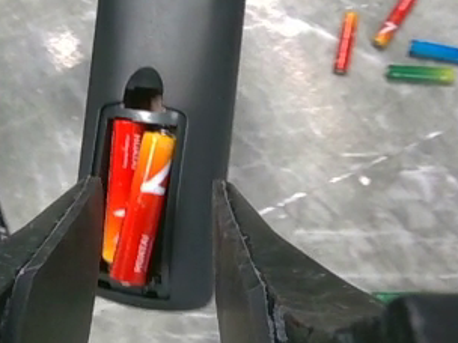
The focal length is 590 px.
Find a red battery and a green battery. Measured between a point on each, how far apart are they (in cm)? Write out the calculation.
Red battery: pixel (149, 190), depth ~ 17.0 cm
Green battery: pixel (410, 74), depth ~ 40.9 cm
Gap across the image ~ 17.8 cm
Depth gap = 40.9 - 17.0 = 23.9 cm
Straight-line distance = sqrt(gap across the image**2 + depth gap**2) = sqrt(17.8**2 + 23.9**2) = 29.8 cm
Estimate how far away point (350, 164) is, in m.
0.413
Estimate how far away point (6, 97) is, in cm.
47.5
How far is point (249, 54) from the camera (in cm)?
44.2
